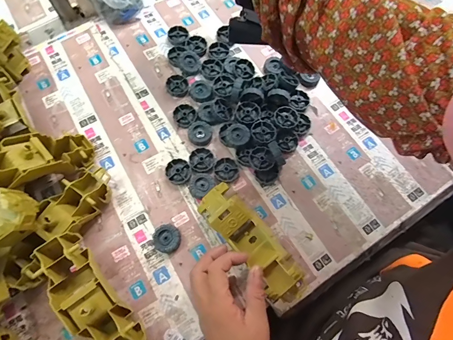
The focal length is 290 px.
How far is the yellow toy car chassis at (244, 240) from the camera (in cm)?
38.3
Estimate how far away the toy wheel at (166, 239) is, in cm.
40.4
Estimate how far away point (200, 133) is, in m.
0.451
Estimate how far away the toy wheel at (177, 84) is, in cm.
48.7
